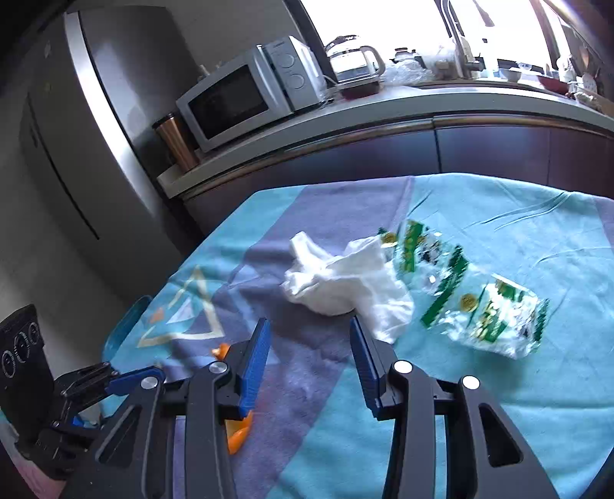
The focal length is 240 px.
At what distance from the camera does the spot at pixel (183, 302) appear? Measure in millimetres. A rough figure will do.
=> 261
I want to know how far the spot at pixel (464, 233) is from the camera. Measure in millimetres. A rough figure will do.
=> 177
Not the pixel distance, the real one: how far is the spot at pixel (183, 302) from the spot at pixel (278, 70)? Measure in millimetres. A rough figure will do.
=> 644
